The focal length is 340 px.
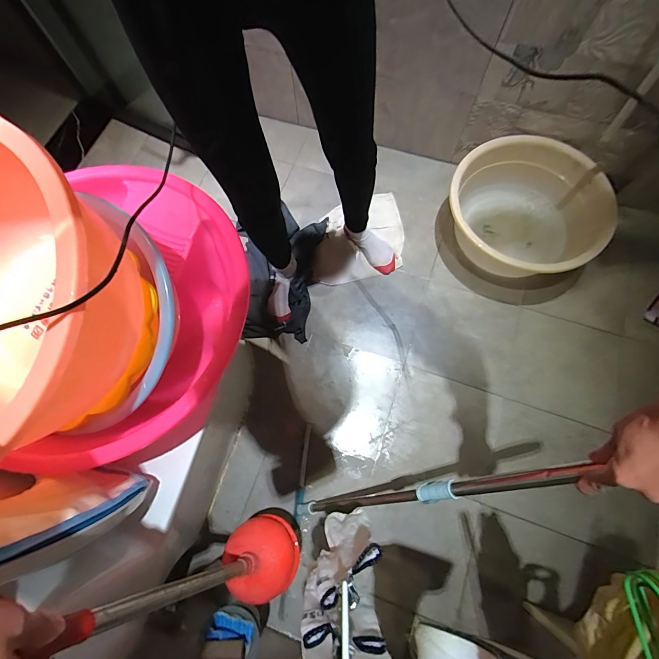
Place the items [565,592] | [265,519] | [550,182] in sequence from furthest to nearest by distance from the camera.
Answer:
[550,182] > [565,592] > [265,519]

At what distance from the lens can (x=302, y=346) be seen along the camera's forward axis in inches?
42.28

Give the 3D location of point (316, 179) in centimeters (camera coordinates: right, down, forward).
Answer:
(-4.9, -55.5, 127.8)

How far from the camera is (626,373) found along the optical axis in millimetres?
950

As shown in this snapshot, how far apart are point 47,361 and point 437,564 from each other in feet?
3.164

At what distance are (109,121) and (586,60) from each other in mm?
1567

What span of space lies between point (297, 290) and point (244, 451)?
19.48 inches

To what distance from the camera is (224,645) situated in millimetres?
603

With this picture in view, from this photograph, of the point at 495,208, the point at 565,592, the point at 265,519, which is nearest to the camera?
the point at 265,519

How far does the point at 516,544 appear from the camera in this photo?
2.909ft

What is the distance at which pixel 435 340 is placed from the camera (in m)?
1.058

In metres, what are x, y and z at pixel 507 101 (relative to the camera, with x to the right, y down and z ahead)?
(0.520, -0.667, 1.007)

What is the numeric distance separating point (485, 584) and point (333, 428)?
21.58 inches

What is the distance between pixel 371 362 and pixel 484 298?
1.343ft

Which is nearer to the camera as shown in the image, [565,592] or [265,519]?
[265,519]

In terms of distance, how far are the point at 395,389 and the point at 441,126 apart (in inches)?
32.99

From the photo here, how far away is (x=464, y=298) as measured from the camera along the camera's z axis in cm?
107.9

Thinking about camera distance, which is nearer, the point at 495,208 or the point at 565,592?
the point at 565,592

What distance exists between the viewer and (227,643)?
607 millimetres

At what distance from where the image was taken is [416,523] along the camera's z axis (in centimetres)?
91.0

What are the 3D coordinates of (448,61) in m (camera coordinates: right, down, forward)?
(0.319, -0.720, 0.925)

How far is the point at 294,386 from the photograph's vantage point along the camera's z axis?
1.034 meters

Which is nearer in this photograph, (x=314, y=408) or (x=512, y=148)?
(x=314, y=408)
